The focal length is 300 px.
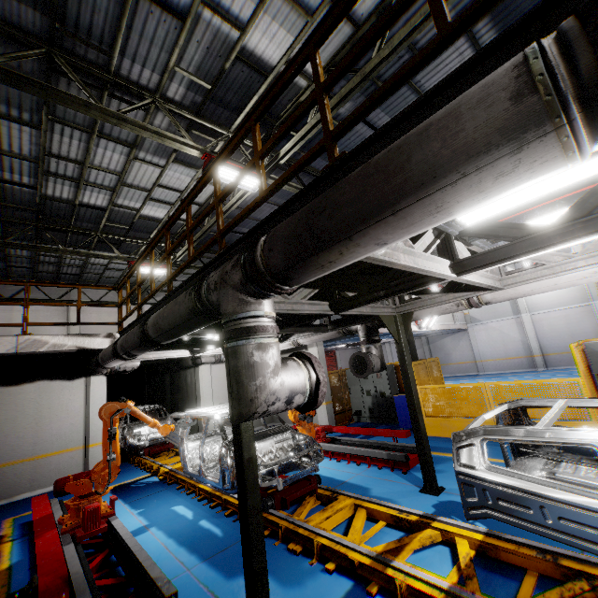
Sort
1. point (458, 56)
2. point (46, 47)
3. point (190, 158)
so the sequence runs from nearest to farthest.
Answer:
point (46, 47) < point (458, 56) < point (190, 158)

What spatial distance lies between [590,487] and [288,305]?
3874mm

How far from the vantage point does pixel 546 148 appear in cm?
111

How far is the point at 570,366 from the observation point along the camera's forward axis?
66.9 ft

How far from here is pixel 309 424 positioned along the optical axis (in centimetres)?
937

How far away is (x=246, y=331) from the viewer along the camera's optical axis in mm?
2498

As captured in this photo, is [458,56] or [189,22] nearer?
[189,22]

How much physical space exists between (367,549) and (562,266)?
4801 mm

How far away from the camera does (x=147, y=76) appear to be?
21.4 feet

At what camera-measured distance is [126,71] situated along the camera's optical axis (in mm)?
6363

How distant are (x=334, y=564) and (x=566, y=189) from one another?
5.01 meters

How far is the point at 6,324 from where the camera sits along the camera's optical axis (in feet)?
22.4

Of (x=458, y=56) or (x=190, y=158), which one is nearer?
(x=458, y=56)

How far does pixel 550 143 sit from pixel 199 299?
280 centimetres

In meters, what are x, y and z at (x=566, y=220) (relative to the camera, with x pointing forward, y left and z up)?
(2.92, -2.62, 0.76)

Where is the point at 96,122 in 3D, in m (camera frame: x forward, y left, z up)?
(7.38, 4.99, 4.35)

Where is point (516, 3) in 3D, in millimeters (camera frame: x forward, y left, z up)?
(6113, -4442, 6046)

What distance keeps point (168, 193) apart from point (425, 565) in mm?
11662

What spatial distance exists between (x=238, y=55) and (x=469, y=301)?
6851mm

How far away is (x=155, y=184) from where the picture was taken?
9.92m

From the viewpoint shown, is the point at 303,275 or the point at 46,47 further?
the point at 46,47

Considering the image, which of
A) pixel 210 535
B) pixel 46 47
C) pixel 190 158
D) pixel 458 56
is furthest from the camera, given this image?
pixel 190 158

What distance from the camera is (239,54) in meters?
6.34
